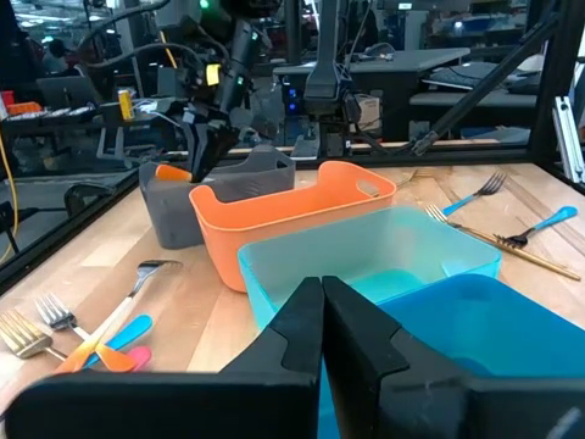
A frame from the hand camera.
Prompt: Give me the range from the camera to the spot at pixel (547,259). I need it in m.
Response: 0.419m

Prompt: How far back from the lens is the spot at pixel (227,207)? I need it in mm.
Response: 470mm

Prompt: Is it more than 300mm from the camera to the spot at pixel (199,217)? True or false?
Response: true

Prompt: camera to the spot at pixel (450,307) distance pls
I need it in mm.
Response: 282mm

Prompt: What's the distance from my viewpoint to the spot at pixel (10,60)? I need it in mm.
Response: 3210mm

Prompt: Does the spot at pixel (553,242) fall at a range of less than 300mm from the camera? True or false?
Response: false

